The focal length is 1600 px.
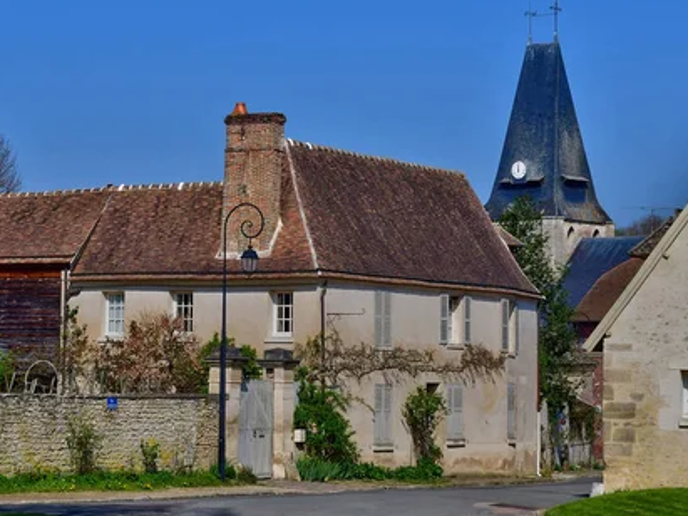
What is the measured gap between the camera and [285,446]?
117ft

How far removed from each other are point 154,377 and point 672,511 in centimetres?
1682

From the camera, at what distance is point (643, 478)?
2712cm

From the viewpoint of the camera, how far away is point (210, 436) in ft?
111

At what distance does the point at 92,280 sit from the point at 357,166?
309 inches

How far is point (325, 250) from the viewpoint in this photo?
38.1 metres

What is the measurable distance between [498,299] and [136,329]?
1055cm

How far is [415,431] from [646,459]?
43.8 ft

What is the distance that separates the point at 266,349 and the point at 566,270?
706 inches

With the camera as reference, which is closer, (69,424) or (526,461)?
(69,424)

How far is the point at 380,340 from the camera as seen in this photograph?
39.1 m

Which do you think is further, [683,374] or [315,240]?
[315,240]

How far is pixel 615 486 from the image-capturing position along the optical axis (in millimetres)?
27221

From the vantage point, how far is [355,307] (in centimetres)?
3843

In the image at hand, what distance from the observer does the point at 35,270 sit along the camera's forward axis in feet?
135

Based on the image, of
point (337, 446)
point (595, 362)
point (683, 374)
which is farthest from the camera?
point (595, 362)

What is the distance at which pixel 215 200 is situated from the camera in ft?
134

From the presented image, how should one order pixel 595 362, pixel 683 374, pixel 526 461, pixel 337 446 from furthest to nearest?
1. pixel 595 362
2. pixel 526 461
3. pixel 337 446
4. pixel 683 374

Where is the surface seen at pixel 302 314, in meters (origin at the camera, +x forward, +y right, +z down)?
(37.67, -0.99, 1.32)

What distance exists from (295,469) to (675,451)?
11.1 meters

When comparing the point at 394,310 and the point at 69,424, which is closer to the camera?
the point at 69,424

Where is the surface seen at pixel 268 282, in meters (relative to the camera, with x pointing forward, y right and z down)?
(37.92, -1.79, 0.58)

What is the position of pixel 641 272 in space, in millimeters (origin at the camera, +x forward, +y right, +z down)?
(27306, 5087, 243)
